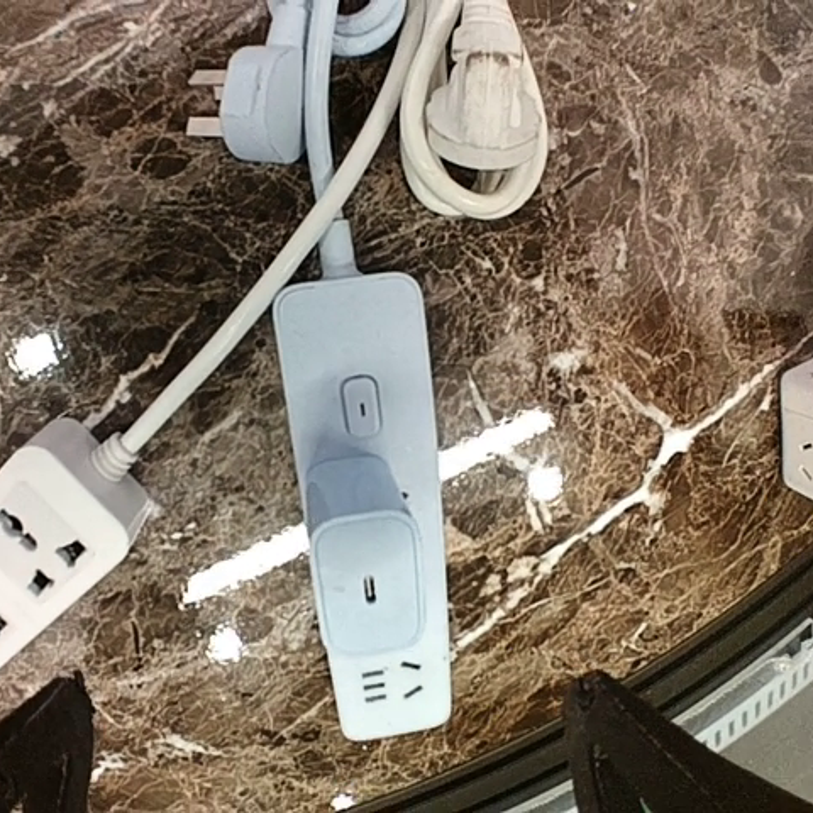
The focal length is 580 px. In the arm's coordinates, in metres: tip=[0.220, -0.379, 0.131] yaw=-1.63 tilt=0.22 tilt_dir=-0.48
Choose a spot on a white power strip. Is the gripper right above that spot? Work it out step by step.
White power strip: at (49, 525)
Spot straight below the gripper: (317, 588)
Error right in the image: about -0.083 m
Error up in the image: about 0.002 m
Image right, in the arm's axes = (cos(yaw), sin(yaw)) = (cos(-1.63), sin(-1.63)) = (-0.059, -0.998)
Image up, in the arm's axes = (-sin(yaw), cos(yaw)) = (0.998, -0.059)
Move = error right * image right + error up * image up = -0.083 * (-0.059, -0.998) + 0.002 * (0.998, -0.059) = (0.007, 0.083) m
Target = tip + move = (0.220, -0.379) + (0.007, 0.083) = (0.227, -0.296) m
Length of the move = sqrt(0.007^2 + 0.083^2) = 0.083 m
Lined up (within 0.02 m)? 0.083 >= 0.02, so no
